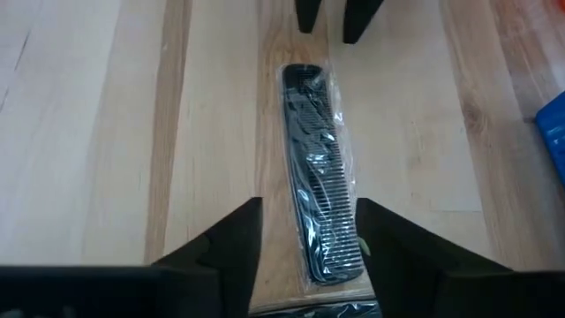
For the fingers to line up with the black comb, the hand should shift 9 millimeters right.
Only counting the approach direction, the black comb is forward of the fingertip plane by 48 millimeters.
